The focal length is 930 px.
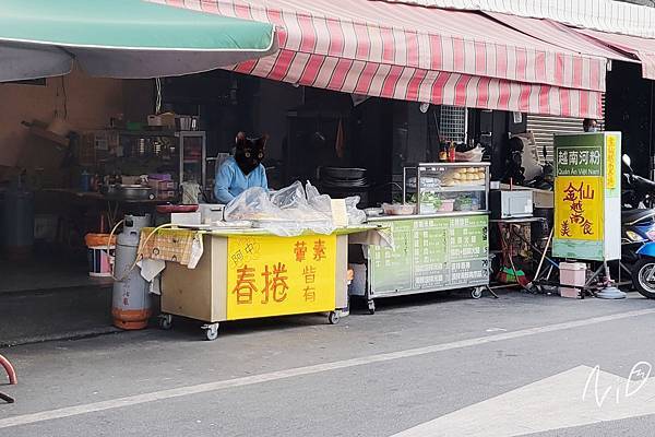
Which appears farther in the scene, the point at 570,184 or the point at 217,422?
the point at 570,184

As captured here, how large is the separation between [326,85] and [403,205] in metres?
2.01

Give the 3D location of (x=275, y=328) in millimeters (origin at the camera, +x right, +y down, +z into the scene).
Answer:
(-487, 1031, 8734)

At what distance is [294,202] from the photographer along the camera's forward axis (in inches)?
351

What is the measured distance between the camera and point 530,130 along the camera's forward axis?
1468 cm

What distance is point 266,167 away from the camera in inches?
522

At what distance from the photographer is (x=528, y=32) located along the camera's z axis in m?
10.9

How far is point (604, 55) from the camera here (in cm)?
1072

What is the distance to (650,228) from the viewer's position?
11062mm

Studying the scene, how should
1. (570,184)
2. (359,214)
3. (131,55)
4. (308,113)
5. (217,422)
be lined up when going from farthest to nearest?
(308,113), (570,184), (359,214), (131,55), (217,422)

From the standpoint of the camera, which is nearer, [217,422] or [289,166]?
[217,422]

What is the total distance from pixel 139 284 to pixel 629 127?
9.45 meters

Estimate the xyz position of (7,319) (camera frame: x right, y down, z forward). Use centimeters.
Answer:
(-303, 95, 879)

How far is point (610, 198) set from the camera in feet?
35.2

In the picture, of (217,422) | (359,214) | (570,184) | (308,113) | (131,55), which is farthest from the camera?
(308,113)

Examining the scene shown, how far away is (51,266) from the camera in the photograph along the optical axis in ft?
40.3

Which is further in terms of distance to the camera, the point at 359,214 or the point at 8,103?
the point at 8,103

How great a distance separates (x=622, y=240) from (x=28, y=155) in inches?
342

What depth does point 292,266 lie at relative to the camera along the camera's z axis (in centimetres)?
850

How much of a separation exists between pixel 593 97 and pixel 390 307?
127 inches

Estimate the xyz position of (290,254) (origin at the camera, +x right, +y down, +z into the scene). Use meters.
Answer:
(-0.33, 0.32, 8.48)

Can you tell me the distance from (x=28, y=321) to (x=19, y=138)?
6.06 metres

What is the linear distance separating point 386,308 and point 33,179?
21.5 ft
